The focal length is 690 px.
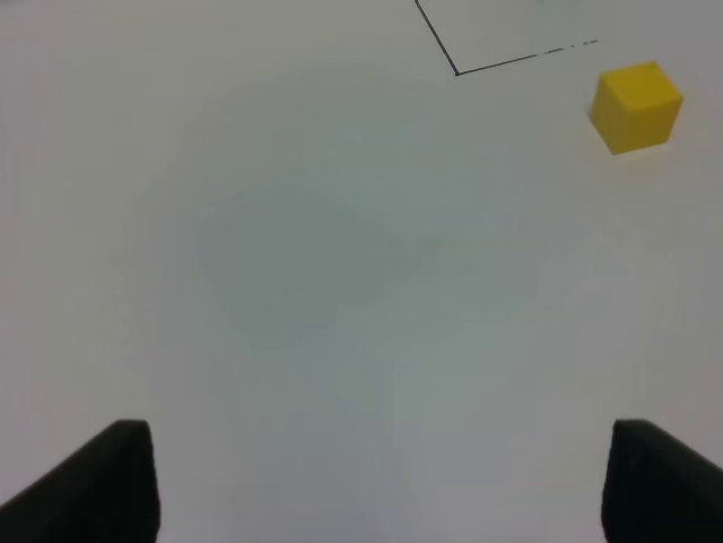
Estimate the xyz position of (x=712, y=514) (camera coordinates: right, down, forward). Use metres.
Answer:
(0.043, 0.030, 0.085)

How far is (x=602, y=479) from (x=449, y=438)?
5.9cm

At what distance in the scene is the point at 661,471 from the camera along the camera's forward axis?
96 mm

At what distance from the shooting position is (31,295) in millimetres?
342

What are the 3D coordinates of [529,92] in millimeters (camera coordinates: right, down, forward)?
(102, -106, 418)

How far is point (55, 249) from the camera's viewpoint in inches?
14.25

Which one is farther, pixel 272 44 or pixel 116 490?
pixel 272 44

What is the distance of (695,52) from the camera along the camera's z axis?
432mm

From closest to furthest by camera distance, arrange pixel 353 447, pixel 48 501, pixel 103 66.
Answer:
pixel 48 501, pixel 353 447, pixel 103 66

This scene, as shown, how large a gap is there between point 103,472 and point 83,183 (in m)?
0.333

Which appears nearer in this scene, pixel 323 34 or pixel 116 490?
pixel 116 490

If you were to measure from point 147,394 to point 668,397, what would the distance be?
0.218 m

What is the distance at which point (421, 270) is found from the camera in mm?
334

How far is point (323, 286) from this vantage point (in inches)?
13.07

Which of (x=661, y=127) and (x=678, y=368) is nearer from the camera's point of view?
(x=678, y=368)

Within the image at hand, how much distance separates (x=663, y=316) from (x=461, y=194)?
11.7 cm

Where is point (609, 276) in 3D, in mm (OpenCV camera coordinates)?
(117, 4, 324)

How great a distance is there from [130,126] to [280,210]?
0.127m

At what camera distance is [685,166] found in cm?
36.7

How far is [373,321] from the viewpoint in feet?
1.037

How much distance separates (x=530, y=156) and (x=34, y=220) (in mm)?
273

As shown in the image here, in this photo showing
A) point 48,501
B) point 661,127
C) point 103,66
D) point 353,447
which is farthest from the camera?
point 103,66

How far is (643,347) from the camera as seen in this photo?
0.975 feet
